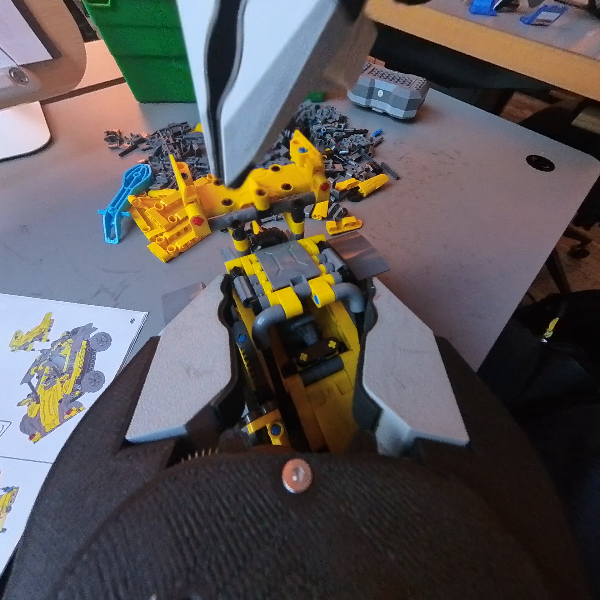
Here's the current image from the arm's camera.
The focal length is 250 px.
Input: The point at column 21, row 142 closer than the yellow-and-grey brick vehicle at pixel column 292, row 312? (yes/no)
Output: No
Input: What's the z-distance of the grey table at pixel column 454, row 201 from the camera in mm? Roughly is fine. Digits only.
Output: 284
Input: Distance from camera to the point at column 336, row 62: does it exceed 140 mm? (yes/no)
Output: No
